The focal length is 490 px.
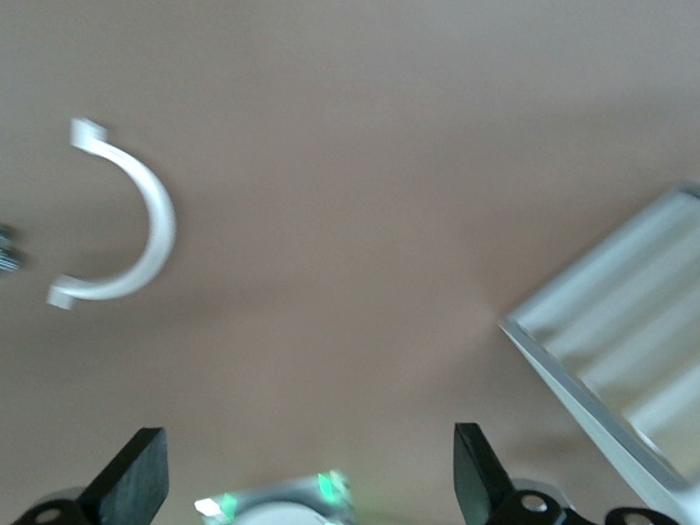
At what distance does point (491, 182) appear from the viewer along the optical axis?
1.793 feet

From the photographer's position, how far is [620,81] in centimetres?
52.6

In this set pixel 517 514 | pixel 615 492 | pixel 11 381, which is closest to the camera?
pixel 517 514

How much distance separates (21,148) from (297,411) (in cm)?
42.2

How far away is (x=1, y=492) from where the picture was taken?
0.596 m

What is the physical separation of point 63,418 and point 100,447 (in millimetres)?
59

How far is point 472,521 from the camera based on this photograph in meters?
0.129

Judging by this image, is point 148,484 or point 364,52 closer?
point 148,484

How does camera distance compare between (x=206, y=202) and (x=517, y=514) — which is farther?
(x=206, y=202)

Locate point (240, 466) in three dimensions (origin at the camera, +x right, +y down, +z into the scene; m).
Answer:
(-0.144, 0.266, 0.636)

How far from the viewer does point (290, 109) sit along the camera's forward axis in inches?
19.22

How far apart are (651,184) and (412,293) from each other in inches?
12.31

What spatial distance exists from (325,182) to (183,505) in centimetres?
46.9

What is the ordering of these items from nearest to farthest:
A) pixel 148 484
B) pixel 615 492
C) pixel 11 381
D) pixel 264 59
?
pixel 148 484 → pixel 264 59 → pixel 11 381 → pixel 615 492

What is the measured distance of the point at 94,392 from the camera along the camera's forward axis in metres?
0.568

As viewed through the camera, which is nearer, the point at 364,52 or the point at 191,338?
the point at 364,52

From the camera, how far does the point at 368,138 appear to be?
51.0 centimetres

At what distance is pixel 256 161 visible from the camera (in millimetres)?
502

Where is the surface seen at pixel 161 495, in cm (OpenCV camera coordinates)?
(-5.7, 7.1, 14.7)

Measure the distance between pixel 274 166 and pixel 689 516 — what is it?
0.452 m

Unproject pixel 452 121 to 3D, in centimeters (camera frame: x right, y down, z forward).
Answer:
(10.9, -15.0, 51.6)

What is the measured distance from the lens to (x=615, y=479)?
2.446ft

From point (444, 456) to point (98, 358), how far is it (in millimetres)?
467
